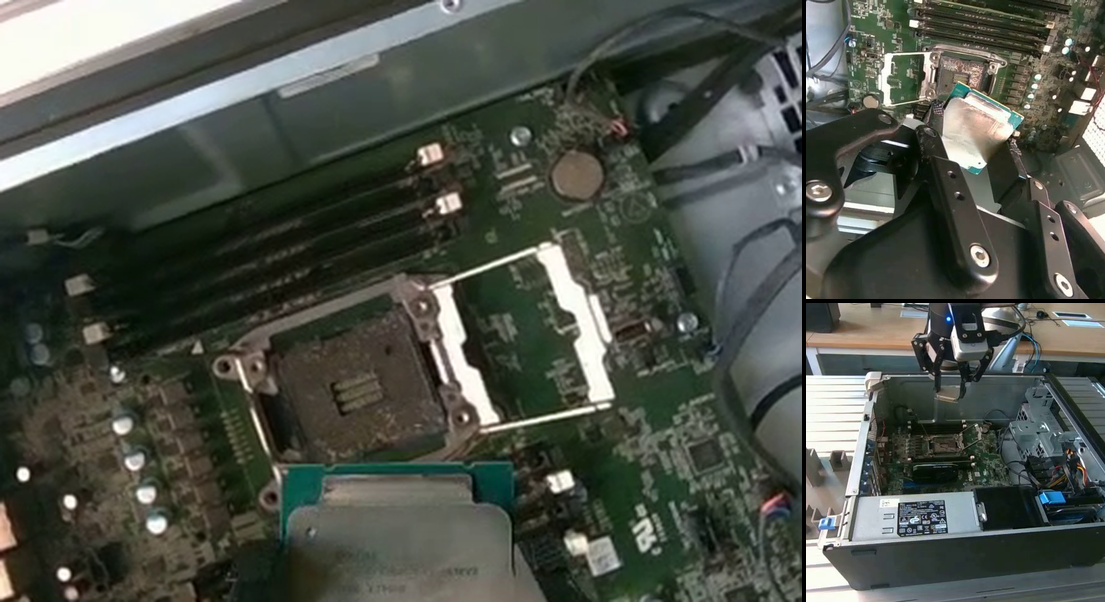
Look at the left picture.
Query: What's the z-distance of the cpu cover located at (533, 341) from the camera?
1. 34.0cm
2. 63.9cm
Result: 1
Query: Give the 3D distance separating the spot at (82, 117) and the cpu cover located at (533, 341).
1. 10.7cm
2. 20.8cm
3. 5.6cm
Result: 2
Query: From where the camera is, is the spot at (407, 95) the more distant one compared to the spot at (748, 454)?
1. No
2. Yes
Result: 1
